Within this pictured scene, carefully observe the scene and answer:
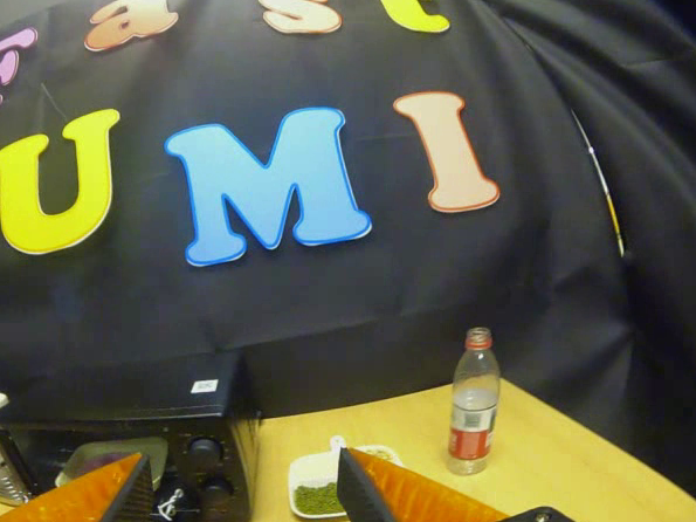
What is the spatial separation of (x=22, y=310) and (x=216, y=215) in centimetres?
43.8

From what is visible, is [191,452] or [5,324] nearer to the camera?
[191,452]

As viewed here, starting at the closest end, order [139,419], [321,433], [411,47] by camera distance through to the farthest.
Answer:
[139,419] < [321,433] < [411,47]

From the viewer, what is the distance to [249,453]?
38.7 centimetres

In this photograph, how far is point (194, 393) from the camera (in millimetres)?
372

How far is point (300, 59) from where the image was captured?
636 mm

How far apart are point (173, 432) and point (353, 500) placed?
11.29 inches

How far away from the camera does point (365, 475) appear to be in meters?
0.114

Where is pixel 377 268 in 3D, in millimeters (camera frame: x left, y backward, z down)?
(-51, -646, 14)

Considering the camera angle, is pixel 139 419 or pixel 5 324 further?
pixel 5 324

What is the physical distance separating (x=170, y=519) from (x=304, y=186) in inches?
23.03

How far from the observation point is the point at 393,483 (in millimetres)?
108

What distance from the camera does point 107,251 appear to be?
54.6 cm

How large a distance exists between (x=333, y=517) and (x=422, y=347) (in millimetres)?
385

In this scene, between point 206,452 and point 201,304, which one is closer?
point 206,452

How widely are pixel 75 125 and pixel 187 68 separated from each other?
0.825ft

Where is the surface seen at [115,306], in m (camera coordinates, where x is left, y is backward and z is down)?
(0.395, -0.546, 0.082)

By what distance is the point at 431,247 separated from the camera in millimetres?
669

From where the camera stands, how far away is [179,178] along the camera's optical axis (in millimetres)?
576

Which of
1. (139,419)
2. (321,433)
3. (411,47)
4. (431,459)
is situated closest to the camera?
(139,419)

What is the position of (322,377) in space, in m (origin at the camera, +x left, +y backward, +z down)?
(0.039, -0.627, 0.230)

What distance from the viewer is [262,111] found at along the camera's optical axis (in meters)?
0.612

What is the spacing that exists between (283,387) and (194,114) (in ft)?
1.900
